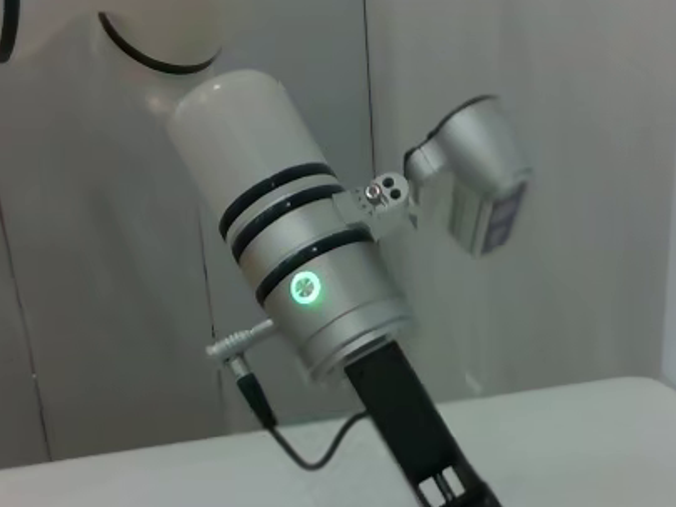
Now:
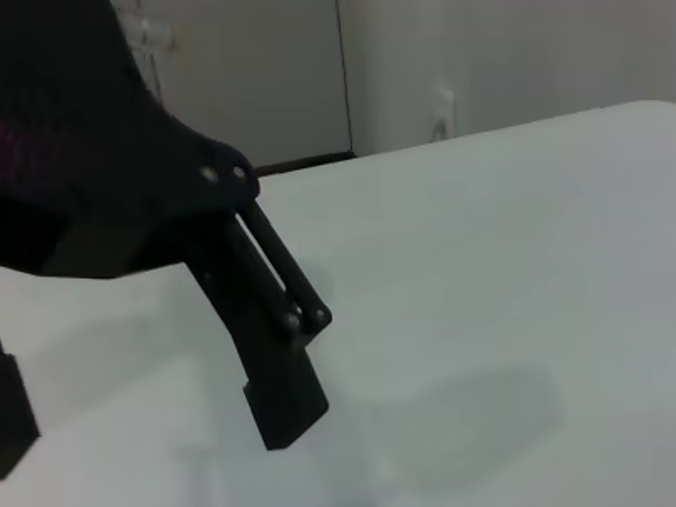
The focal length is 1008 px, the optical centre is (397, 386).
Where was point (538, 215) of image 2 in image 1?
[534, 458]
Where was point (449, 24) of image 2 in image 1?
[475, 324]
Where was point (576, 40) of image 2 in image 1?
[581, 335]
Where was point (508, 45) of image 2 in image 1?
[524, 340]
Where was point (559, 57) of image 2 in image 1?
[567, 349]
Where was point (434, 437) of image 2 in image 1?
out of view
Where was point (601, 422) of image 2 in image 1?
out of view
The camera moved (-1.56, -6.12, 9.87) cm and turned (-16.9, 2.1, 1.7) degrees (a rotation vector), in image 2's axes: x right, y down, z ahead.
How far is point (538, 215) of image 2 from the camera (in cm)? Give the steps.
Same point in image 1: (534, 458)
Lens distortion: small
Corrected for the turn = (534, 458) rotated by (16.9, -2.1, -1.7) degrees = (497, 153)
Parallax in y = 153 − 215 = -62 px
Pixels from centre = 153 − 386 = -233 px
Depth = (focal length × move down − pixels from centre × move ahead) / parallax = (1008 × (-6.12) − (-233) × 9.87) / (-62) = (-6168.96 − (-2299.71)) / (-62) = -3869.25 / (-62) = 62.4 cm
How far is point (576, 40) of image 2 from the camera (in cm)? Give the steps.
Same point in image 1: (581, 335)
Lens distortion: small
Corrected for the turn = (581, 335) rotated by (16.9, -2.1, -1.7) degrees = (547, 19)
Parallax in x = 547 − 576 = -29 px
Pixels from centre = 547 − 397 = 150 px
Depth = (focal length × move right − pixels from centre × move ahead) / parallax = (1008 × (-1.56) − 150 × 9.87) / (-29) = (-1572.48 − 1480.5) / (-29) = -3052.98 / (-29) = 105.3 cm
